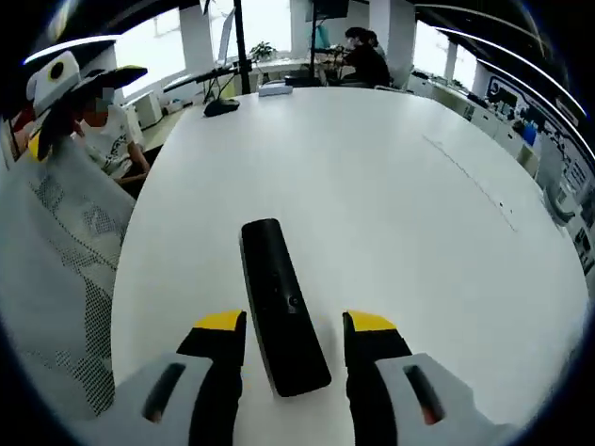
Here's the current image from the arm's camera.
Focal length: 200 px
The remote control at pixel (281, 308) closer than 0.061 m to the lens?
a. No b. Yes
a. No
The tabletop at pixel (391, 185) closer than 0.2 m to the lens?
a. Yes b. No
b. No
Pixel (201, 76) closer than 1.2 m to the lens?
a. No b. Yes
b. Yes
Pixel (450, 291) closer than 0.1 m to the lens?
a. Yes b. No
b. No
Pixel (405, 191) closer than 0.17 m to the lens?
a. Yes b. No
b. No
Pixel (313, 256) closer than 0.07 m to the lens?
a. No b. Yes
a. No
